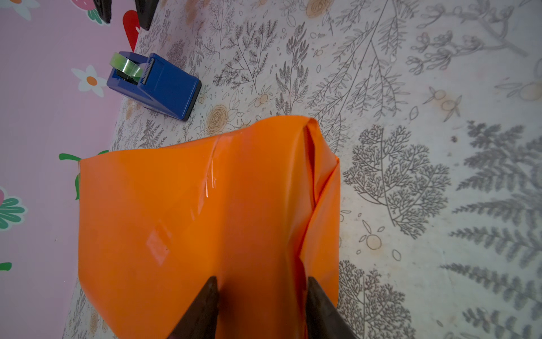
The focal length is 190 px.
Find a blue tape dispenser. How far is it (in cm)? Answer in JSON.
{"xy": [147, 79], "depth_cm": 23.3}
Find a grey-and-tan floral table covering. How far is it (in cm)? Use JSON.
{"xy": [415, 79], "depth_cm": 13.7}
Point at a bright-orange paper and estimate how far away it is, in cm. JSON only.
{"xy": [224, 206], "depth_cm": 10.0}
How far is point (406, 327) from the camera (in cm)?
11.1
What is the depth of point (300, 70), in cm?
19.2
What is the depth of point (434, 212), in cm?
11.6
